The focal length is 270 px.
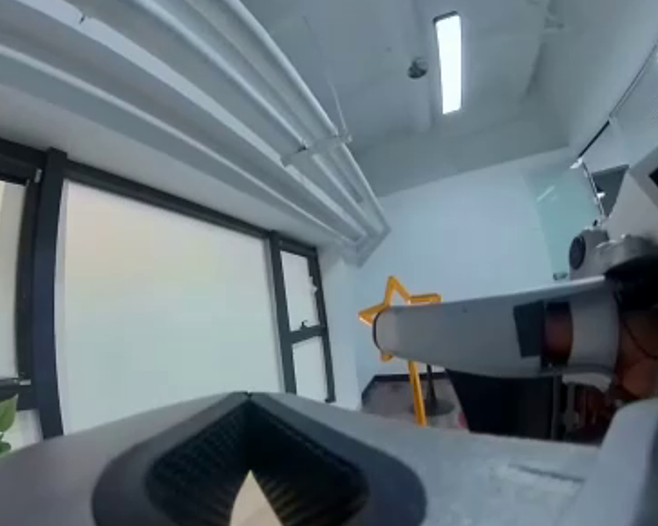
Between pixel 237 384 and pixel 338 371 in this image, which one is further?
pixel 338 371

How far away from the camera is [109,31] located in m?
0.49

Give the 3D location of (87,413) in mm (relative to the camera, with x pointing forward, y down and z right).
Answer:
(642, 559, -805)

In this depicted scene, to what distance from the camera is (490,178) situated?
10.539ft

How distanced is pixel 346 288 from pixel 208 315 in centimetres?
163.3

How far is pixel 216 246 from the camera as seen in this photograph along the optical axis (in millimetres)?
1516

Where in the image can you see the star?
(393, 288)

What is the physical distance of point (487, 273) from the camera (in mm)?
3068

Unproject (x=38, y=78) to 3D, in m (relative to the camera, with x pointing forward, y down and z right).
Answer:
(0.400, -0.562, -0.792)

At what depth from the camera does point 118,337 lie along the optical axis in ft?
2.73

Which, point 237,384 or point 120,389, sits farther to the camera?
point 237,384

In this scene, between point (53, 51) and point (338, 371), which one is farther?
point (338, 371)

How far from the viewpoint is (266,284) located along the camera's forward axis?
1969 millimetres

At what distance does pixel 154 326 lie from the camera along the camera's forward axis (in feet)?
3.31

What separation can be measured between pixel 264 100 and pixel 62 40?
0.81 meters

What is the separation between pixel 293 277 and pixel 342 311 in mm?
665

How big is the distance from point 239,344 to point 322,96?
7.948ft

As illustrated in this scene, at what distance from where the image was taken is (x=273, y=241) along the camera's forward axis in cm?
207.2
